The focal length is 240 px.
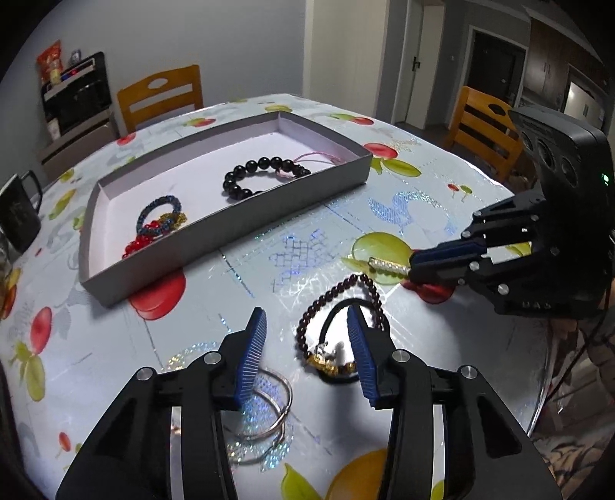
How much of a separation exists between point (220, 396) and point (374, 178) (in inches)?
10.34

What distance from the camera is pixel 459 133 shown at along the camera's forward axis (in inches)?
35.58

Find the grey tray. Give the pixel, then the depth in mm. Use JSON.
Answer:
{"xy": [231, 227], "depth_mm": 175}

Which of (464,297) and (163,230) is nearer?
(464,297)

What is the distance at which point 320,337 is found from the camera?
0.138m

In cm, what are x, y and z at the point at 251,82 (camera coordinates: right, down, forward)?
(-35.7, -108.8, 118.5)

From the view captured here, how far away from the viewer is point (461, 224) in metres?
0.216

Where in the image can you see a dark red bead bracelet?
(338, 292)

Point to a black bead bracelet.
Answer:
(250, 170)

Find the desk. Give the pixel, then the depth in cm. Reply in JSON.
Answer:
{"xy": [269, 262], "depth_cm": 17.6}

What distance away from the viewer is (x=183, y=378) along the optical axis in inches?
2.49

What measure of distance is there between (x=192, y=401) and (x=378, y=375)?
0.060m

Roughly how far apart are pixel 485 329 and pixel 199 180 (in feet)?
1.047

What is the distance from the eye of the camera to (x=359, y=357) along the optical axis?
90 millimetres

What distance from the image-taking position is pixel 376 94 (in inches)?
72.90

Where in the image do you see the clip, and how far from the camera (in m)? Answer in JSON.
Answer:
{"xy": [388, 266], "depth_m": 0.172}

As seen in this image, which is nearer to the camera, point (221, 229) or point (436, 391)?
point (436, 391)

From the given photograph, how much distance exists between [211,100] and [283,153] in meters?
1.265

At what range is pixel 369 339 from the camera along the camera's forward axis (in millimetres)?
89

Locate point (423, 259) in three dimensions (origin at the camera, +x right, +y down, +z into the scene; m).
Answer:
(0.084, 0.004, 0.158)

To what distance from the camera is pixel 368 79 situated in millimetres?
1776

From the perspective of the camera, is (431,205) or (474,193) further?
(474,193)

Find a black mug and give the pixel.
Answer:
(19,215)
